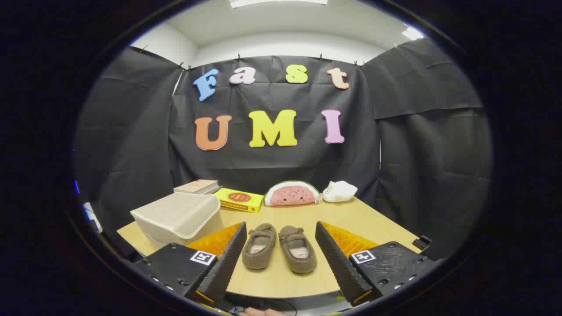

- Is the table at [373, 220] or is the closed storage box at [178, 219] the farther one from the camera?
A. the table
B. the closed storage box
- A.
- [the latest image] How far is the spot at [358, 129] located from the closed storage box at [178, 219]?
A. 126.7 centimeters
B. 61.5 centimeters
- A.
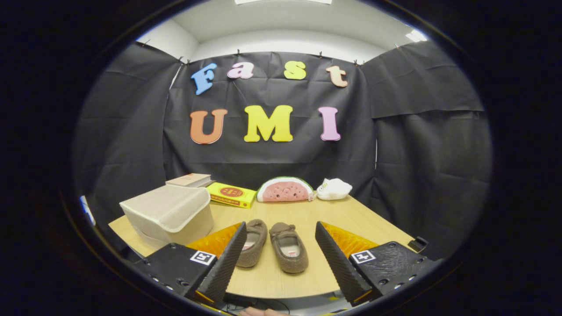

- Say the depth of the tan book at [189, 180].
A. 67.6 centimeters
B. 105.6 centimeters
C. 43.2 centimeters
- A.
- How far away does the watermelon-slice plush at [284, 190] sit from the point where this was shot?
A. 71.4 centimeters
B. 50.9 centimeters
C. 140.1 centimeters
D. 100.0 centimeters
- A.
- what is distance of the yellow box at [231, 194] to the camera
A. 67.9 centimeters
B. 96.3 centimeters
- A.
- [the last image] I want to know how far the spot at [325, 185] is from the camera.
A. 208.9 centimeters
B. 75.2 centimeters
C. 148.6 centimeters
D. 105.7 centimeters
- B.
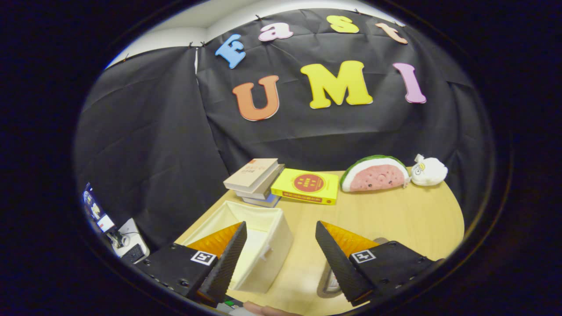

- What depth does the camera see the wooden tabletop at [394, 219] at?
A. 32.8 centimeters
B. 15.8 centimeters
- A.
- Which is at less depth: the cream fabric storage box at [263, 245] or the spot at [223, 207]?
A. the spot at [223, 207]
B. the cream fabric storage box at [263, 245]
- B.
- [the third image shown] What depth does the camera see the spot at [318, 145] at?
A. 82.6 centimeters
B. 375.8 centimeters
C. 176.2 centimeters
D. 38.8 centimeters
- A.
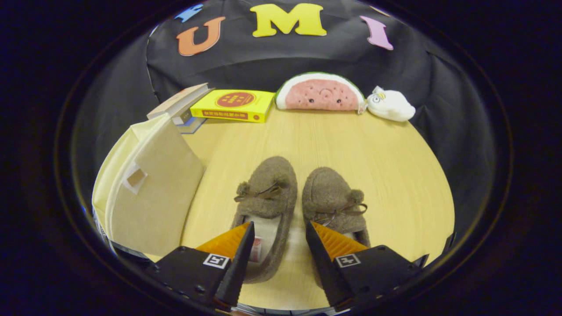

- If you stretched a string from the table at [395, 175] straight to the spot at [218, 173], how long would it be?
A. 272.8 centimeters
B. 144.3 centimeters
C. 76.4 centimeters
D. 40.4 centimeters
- D.
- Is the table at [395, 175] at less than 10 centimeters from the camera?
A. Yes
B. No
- B.
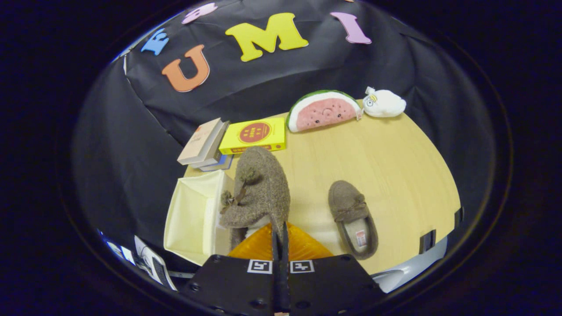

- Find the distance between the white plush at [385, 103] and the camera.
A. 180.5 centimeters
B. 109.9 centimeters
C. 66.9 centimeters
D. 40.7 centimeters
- D.
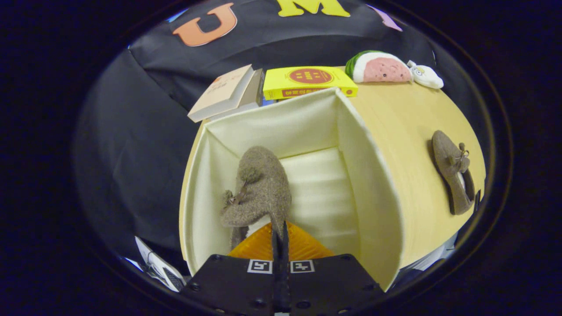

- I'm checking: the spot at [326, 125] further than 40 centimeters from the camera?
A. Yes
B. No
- B.
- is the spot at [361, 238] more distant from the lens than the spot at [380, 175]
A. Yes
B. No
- A.
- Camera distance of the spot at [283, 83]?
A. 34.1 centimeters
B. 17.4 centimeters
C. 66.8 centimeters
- A.
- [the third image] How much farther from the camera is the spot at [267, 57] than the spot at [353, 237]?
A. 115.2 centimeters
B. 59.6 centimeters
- B.
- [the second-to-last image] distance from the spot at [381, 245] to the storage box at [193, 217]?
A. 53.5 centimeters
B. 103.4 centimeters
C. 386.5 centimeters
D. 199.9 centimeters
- A.
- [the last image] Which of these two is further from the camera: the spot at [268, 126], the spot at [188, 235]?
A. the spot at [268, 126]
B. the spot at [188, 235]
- A.
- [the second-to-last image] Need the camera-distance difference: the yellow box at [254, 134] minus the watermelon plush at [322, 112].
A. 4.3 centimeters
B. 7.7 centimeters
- B.
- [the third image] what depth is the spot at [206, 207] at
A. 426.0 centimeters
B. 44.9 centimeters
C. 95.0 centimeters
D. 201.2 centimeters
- C.
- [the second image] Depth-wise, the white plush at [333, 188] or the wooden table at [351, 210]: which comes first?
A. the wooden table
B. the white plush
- A.
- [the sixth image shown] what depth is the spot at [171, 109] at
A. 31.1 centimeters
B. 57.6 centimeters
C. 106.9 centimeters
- B.
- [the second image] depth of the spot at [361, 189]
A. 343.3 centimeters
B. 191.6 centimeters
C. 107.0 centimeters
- C.
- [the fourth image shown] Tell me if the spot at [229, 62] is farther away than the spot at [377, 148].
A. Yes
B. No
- A.
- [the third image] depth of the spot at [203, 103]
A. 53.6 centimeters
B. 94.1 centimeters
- B.
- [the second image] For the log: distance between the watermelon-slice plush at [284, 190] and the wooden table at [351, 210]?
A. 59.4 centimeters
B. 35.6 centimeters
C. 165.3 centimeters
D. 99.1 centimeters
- B.
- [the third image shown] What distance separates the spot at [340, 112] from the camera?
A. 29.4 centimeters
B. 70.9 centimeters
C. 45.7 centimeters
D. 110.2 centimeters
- B.
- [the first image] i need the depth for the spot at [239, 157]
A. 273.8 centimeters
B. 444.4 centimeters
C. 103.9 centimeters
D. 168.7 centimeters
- C.
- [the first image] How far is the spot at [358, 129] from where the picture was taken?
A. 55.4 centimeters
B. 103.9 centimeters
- B.
